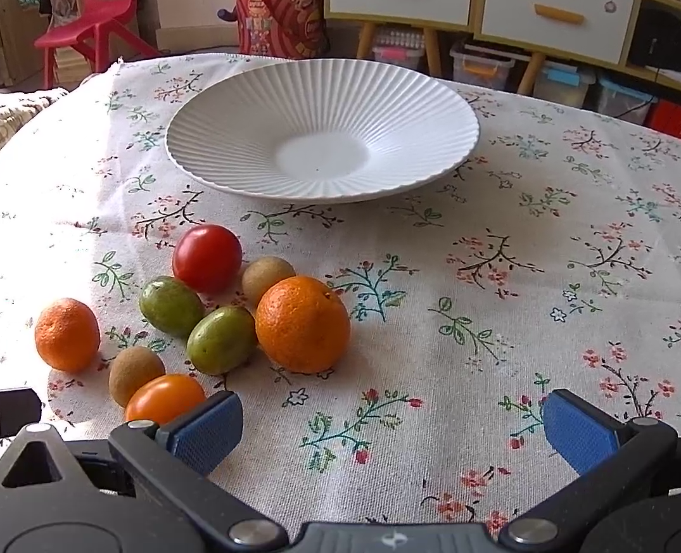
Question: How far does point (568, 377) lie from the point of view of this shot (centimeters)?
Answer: 20.3 centimeters

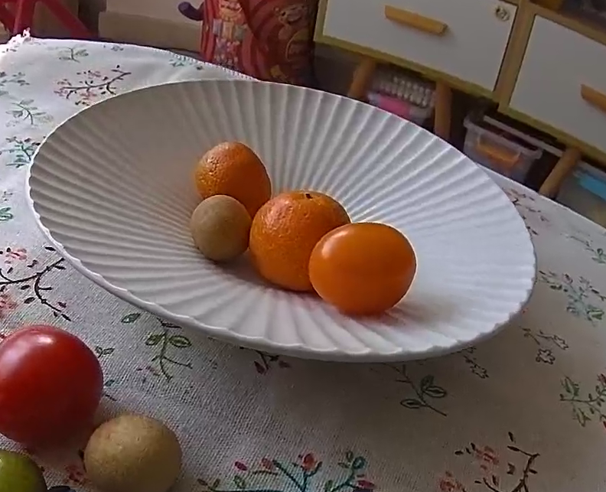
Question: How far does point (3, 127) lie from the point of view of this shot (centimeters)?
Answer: 31.5 centimeters

